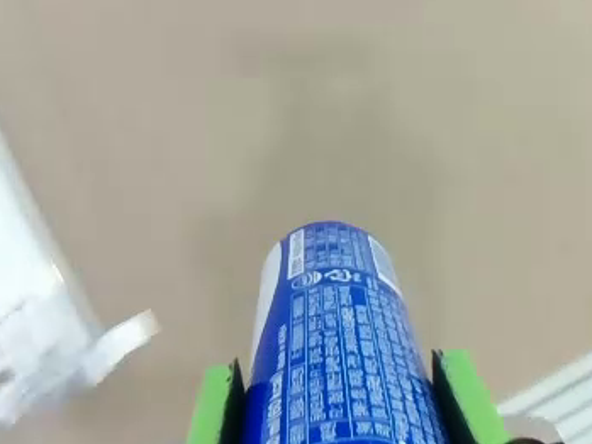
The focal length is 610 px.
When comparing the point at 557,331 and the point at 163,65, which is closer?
the point at 163,65

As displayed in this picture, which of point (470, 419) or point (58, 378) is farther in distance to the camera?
point (58, 378)

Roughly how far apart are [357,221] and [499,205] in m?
0.095

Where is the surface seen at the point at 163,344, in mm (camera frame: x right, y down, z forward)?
(-87, 81, 392)

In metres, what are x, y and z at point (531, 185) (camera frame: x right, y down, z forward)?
(0.155, -0.024, 0.382)

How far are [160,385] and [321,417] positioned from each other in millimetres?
306

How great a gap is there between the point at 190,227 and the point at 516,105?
22.2 centimetres

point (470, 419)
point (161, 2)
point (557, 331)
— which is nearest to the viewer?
point (470, 419)

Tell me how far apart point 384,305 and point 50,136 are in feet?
0.939

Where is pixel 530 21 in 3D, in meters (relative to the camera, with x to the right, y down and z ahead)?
(0.151, -0.131, 0.364)

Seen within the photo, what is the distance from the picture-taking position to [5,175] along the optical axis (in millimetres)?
365

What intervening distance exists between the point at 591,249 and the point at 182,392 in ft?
0.974

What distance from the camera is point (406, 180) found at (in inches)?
14.93

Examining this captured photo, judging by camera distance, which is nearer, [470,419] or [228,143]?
[470,419]

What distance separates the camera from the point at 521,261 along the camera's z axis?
390 millimetres

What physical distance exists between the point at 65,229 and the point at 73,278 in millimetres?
32

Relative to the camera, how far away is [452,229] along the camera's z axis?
0.385 meters

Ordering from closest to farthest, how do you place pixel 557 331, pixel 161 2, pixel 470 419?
pixel 470 419 → pixel 161 2 → pixel 557 331

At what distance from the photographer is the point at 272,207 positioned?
0.379 metres

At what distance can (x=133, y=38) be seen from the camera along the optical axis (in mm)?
360

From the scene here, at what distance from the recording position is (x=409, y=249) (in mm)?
387

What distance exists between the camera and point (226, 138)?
372mm

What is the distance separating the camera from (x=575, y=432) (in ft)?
1.855
